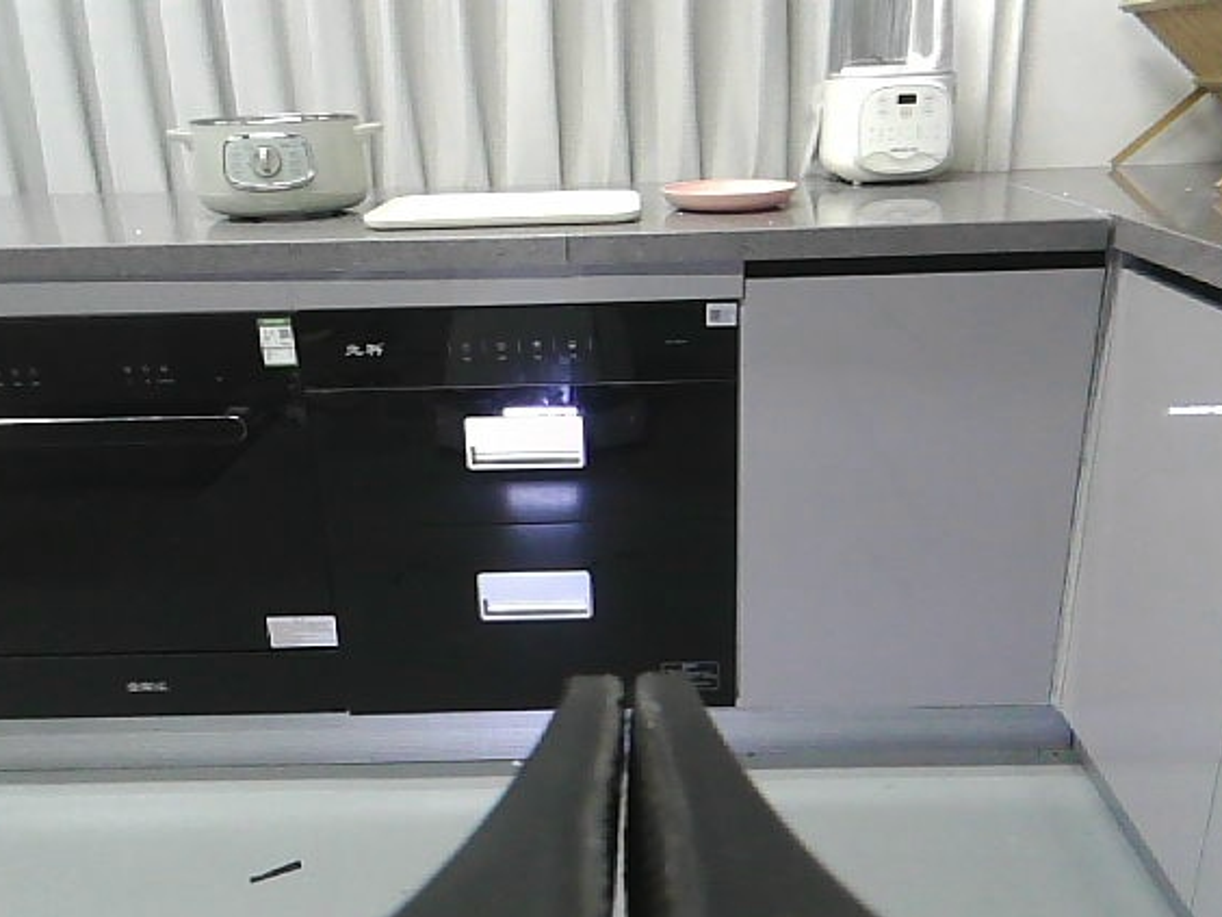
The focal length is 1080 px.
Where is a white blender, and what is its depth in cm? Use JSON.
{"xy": [887, 102], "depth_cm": 169.9}
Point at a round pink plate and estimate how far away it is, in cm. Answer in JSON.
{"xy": [709, 196], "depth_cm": 148.5}
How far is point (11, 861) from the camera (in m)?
1.55
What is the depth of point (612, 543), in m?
1.54
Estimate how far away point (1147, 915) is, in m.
1.34
